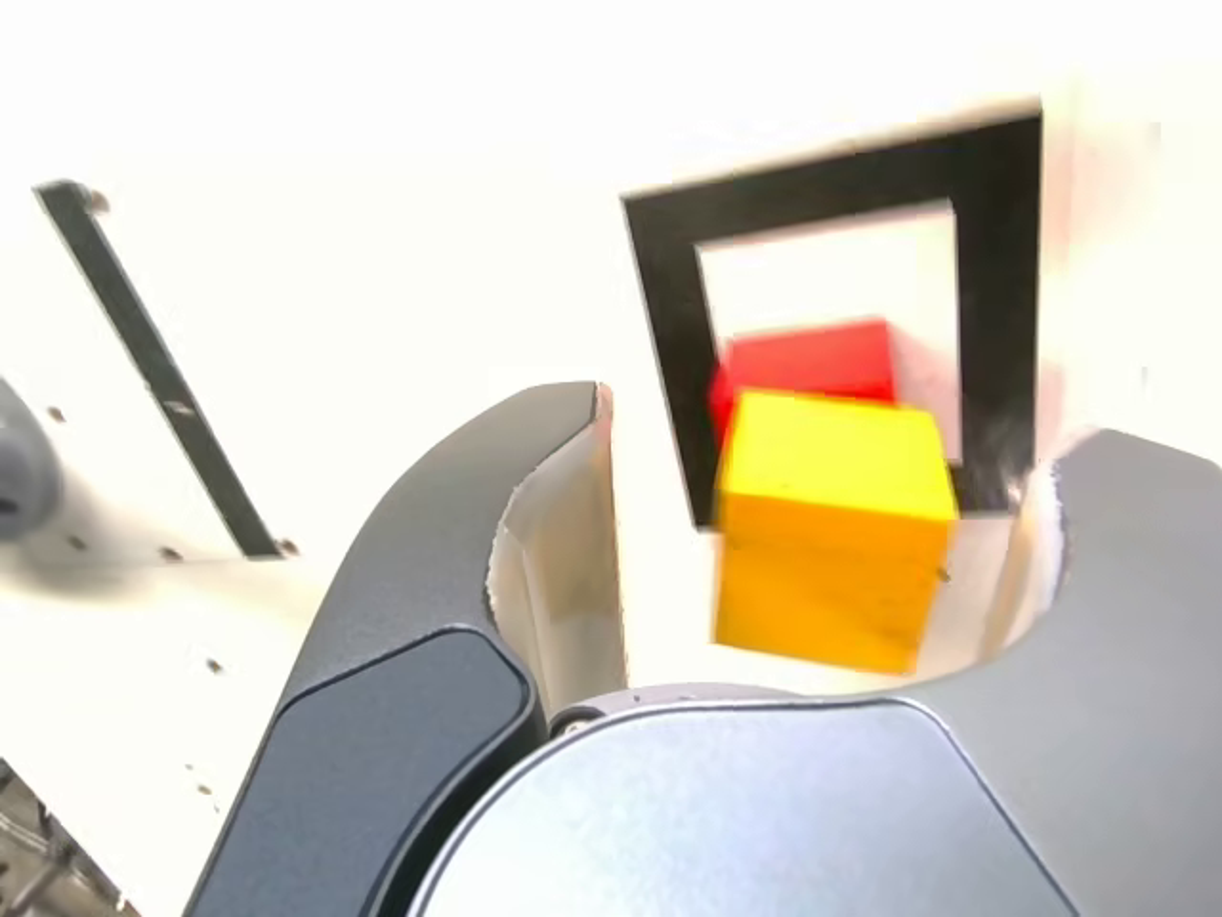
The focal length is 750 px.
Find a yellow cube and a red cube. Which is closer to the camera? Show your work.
Yellow cube: at (837, 514), depth ≈ 13.2 cm
Red cube: at (842, 362), depth ≈ 17.9 cm
Comparison: 13.2 < 17.9
Closer to the camera: yellow cube
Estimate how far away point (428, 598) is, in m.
0.077
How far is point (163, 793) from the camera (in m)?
0.432
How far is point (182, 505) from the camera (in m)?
0.298
